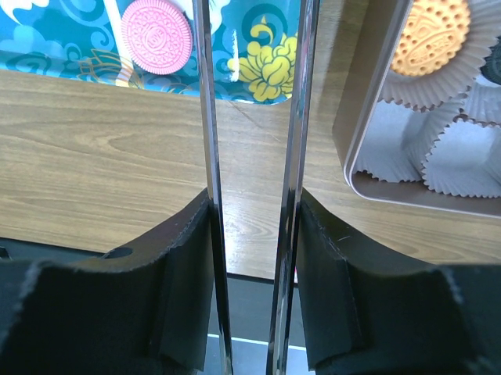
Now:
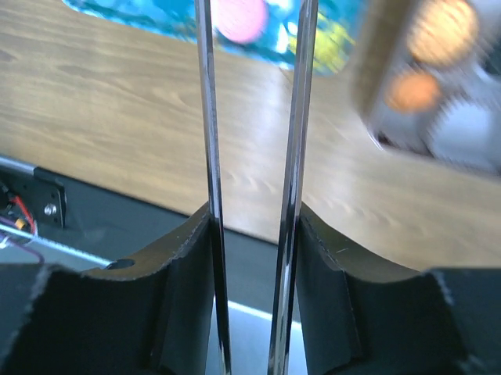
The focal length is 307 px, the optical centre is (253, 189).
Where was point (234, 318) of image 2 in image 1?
hidden
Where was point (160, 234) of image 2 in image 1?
hidden
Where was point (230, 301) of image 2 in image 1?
hidden
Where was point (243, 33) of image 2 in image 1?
[167, 62]
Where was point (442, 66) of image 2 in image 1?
[429, 76]
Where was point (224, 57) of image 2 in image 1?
[152, 90]
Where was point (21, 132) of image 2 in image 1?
out of view
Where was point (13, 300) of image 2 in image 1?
on the gripper
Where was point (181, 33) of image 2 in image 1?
[88, 70]
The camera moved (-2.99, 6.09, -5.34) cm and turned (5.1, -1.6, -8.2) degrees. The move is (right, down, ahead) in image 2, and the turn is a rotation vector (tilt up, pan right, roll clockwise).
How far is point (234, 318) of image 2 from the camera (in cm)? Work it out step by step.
Match in image 1: hidden, so can't triangulate
Depth: about 45.5 cm
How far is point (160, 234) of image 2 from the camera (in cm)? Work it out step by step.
Match in image 1: hidden, so can't triangulate
Depth: about 40.2 cm
